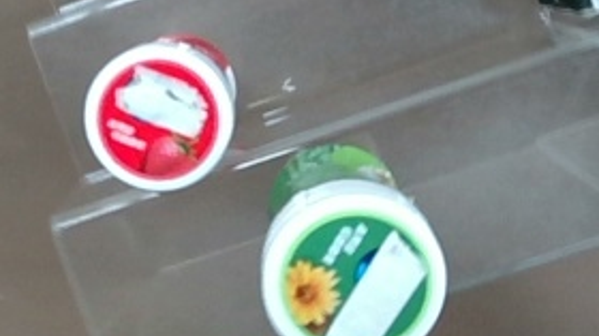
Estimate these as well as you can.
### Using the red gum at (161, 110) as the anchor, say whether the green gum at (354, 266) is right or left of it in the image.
right

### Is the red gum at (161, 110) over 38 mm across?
Yes.

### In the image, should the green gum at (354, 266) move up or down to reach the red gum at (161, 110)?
up

